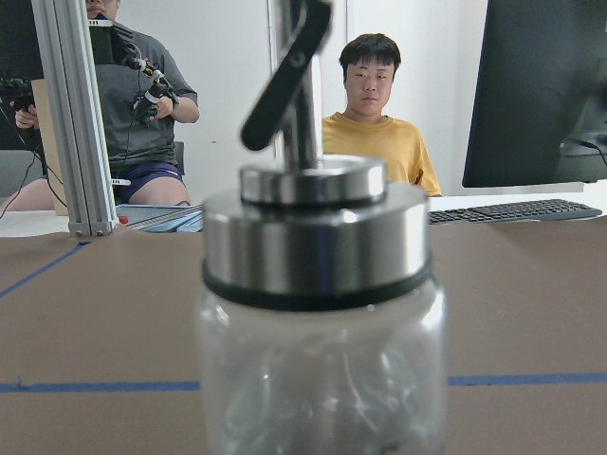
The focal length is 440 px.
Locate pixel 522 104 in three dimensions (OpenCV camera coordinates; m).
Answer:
(0.369, -0.206, 0.743)

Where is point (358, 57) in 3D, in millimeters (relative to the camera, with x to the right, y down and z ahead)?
(182, -567, 1472)

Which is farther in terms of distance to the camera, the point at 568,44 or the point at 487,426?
the point at 568,44

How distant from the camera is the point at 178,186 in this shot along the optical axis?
61.17 inches

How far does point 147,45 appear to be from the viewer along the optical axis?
5.310 feet

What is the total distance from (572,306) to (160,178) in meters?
1.403

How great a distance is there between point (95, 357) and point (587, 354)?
1.242 feet

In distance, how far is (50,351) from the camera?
14.16 inches

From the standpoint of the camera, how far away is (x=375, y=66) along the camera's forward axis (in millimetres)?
1464

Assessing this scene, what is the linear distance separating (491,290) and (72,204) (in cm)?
58.8

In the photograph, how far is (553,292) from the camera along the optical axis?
43.2 cm

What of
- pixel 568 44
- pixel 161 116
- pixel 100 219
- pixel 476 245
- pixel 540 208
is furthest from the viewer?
pixel 161 116

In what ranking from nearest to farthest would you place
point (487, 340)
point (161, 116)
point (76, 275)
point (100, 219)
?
point (487, 340)
point (76, 275)
point (100, 219)
point (161, 116)

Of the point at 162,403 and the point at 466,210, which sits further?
the point at 466,210

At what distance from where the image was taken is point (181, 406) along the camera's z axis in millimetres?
287

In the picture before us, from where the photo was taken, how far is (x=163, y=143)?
170.3 cm

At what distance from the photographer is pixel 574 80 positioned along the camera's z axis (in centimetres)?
74.3

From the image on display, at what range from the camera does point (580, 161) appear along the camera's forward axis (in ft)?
2.639

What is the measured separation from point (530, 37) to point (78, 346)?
2.512ft

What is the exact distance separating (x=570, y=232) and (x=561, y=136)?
24.4 cm

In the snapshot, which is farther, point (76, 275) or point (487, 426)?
point (76, 275)

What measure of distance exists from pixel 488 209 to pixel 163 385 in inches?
38.28

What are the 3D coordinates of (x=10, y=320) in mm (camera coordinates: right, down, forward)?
(-280, 91, 417)
